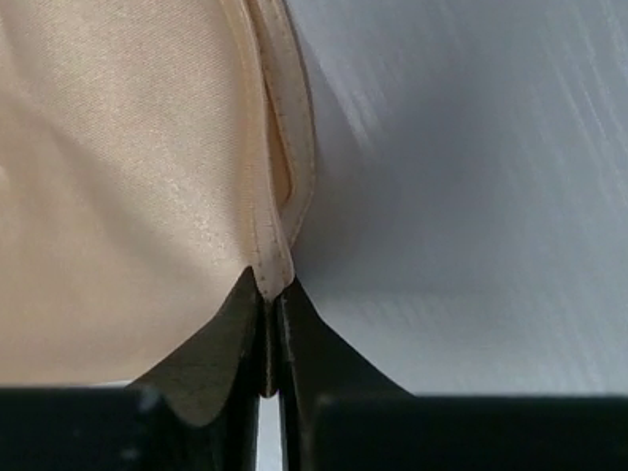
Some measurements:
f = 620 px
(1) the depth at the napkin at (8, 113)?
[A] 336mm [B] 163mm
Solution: B
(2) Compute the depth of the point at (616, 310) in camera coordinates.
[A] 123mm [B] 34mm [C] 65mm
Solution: A
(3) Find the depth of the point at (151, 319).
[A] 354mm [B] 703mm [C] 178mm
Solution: C
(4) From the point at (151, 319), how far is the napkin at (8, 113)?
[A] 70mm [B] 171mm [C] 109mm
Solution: A
